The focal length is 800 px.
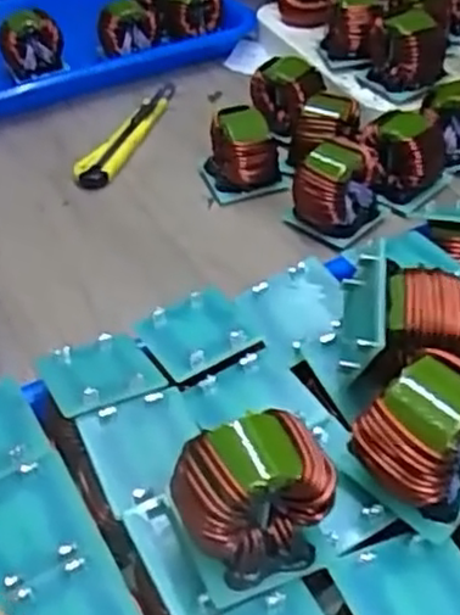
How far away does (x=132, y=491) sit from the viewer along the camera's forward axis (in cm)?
30.4

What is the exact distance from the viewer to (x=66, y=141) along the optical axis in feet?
1.917

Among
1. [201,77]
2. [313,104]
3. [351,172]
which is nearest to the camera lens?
[351,172]

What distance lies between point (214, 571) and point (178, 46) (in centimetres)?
45.5

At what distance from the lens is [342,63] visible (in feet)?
1.886

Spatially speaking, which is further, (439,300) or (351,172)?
(351,172)

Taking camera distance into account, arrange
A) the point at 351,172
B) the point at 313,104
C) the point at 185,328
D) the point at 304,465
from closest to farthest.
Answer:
the point at 304,465 < the point at 185,328 < the point at 351,172 < the point at 313,104

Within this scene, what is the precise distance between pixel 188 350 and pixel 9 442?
0.086 metres

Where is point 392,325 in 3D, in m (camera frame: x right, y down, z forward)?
(0.060, 0.006, 0.309)

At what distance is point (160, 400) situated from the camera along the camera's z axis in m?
0.336

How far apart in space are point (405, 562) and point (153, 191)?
12.08 inches

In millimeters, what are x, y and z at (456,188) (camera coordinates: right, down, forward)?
(145, -77, 528)

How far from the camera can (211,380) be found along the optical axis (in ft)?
1.141

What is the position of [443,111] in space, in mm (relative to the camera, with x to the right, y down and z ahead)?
(135, -125, 517)

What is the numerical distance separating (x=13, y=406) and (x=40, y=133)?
12.56 inches

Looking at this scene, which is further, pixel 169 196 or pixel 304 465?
pixel 169 196

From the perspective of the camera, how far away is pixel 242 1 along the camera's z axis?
2.285 ft

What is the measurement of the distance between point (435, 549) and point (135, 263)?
0.835 feet

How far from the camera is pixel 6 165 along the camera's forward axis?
1.849 feet

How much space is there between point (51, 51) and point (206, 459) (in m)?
0.474

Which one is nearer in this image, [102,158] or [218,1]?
[102,158]

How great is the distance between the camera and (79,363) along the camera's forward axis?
35.7 cm

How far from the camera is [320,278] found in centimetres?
38.4
